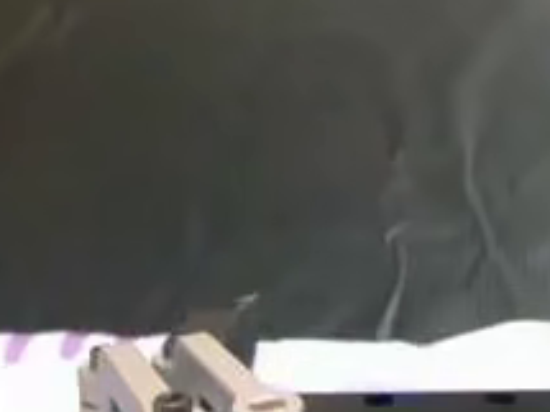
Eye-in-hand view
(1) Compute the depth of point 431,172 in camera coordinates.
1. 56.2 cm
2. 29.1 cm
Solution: 2
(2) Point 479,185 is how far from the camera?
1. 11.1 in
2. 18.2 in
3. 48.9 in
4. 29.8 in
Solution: 1
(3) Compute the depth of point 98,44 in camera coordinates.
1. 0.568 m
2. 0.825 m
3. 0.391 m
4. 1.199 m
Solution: 3
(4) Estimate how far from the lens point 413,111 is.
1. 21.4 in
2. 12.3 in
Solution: 2
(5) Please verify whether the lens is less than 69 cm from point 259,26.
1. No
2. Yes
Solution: 2
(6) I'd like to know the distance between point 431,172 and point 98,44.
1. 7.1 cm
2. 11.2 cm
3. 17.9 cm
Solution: 3
